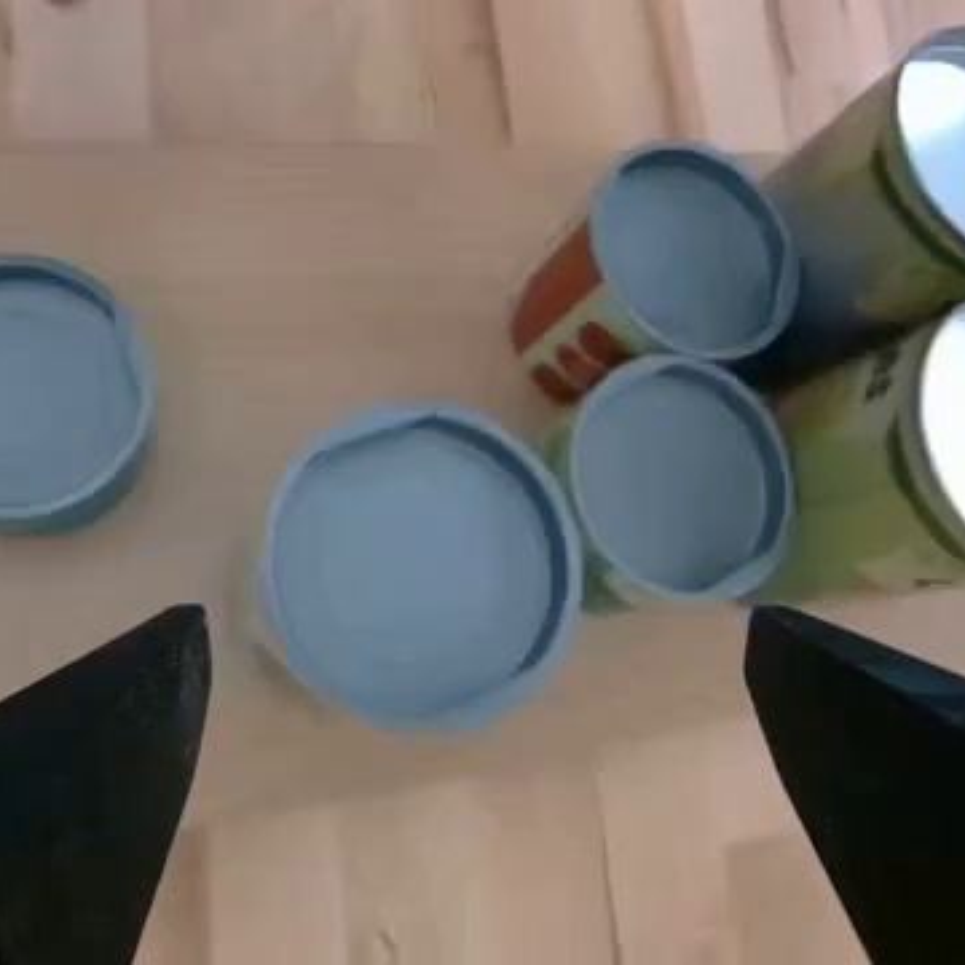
### After going 3.9 cm forward, am I still short of the wide can at (416, 561)? Write 1 for yes and 0 for no.
1

### pointing line of jaws within 4 cm of the wide can at (416, 561)
Write 1 for yes and 0 for no.
1

